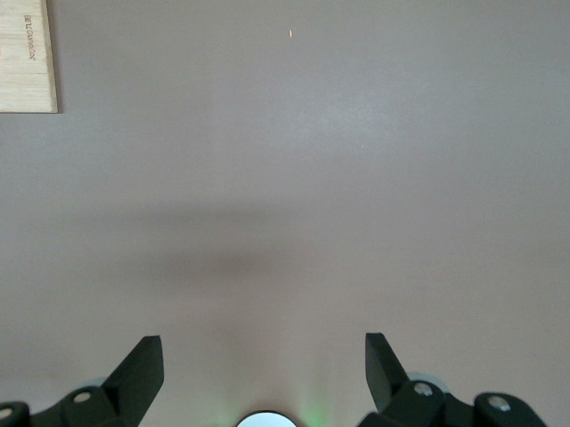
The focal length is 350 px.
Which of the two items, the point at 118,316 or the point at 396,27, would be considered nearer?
the point at 396,27

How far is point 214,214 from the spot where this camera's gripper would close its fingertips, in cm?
50.3

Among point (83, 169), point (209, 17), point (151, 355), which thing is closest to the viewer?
point (151, 355)

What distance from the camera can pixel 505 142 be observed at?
0.62m

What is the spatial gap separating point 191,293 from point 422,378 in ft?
1.63

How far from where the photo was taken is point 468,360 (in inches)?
27.28

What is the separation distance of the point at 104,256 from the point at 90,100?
29.1 centimetres

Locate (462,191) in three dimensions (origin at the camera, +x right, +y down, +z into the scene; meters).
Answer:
(0.326, -0.043, 0.636)

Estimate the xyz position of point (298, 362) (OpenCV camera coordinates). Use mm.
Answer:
(23, 300, 696)

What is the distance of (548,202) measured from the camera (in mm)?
638

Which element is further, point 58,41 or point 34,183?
point 34,183

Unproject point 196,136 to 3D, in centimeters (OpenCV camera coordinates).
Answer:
(-16.5, -14.2, 62.3)

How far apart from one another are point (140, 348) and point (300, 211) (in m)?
0.52

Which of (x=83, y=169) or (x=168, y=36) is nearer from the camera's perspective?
(x=168, y=36)

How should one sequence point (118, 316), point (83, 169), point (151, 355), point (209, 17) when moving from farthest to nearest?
point (118, 316), point (83, 169), point (209, 17), point (151, 355)

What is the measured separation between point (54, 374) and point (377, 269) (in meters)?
0.69

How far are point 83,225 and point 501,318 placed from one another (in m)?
0.83

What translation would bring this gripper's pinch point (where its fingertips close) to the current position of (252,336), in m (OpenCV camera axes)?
(-0.059, 0.184, 0.524)

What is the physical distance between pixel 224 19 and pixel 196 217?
35.3cm

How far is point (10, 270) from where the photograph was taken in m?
0.67

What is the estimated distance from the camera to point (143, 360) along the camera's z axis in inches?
5.14

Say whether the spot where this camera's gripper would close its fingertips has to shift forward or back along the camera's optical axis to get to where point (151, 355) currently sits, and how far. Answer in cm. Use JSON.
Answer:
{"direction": "back", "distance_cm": 2.5}

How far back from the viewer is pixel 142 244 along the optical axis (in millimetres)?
658

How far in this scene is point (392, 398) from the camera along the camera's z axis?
0.11 m

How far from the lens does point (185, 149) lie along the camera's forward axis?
0.63 metres

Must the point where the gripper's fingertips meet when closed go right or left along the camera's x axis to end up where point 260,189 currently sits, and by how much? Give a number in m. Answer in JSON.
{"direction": "left", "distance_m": 0.039}

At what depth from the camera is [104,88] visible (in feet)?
2.00
